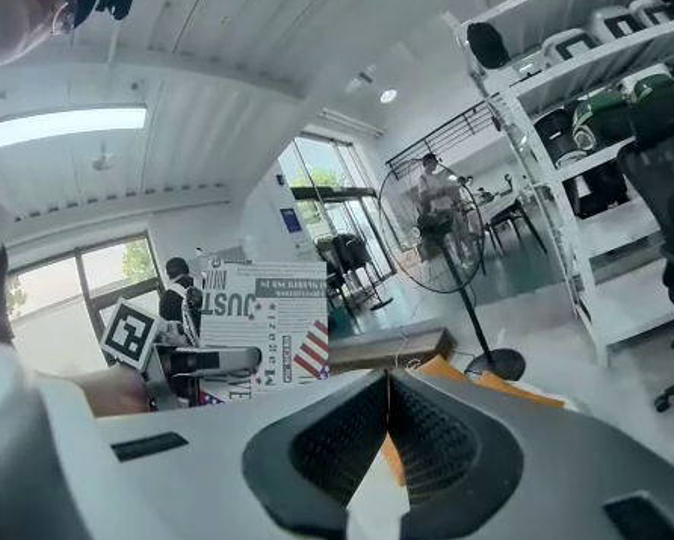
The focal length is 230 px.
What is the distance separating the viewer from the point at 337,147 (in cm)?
606.8

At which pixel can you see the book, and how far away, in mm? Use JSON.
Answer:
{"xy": [265, 315], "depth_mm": 306}

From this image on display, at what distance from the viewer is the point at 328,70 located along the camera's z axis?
167.0 cm

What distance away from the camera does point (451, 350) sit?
1.75 meters

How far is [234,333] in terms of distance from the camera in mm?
295

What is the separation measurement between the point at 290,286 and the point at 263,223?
352.7 cm

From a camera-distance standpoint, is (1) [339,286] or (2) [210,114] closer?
(2) [210,114]

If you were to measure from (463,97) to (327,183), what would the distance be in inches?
189.65

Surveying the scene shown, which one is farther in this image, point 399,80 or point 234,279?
point 399,80

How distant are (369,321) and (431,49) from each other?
7.31 meters

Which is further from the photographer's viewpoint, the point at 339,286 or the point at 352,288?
the point at 352,288

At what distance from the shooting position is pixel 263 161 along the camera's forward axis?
2.65 metres

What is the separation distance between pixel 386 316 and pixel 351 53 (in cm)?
277.1

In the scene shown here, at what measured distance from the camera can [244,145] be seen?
254.3 cm

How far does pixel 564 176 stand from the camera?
0.60m

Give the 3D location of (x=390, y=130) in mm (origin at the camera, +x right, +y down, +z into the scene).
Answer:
(1636, -4647, 6668)

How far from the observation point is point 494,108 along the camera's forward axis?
105.0 cm

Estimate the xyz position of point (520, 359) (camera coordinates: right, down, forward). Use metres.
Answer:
(1.146, 0.607, 1.125)
